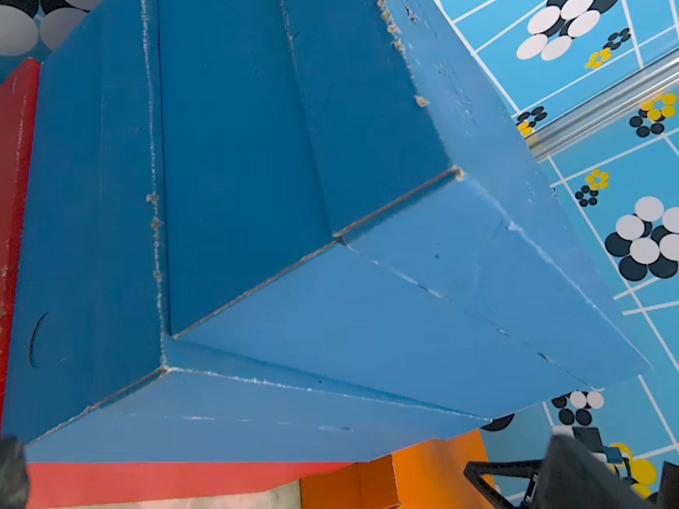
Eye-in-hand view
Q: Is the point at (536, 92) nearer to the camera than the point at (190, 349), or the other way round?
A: the point at (190, 349)
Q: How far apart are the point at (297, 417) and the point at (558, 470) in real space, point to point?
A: 20.5cm
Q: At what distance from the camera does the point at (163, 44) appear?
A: 25.3cm
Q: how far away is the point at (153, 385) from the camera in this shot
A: 19.2cm
